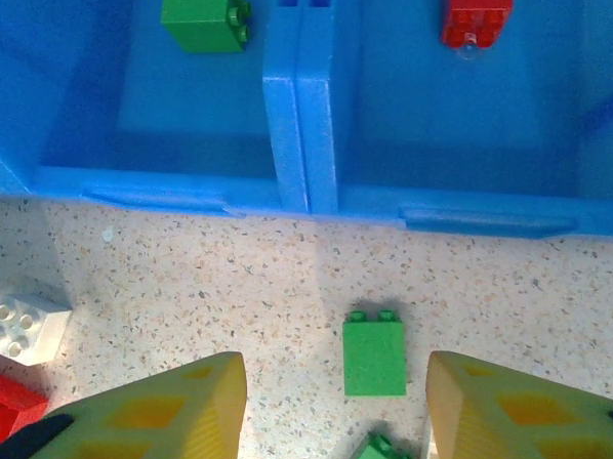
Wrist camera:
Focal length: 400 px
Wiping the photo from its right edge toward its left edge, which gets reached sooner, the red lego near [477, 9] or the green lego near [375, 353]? The red lego
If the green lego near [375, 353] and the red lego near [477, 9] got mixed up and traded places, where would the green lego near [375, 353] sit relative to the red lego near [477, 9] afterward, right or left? Right
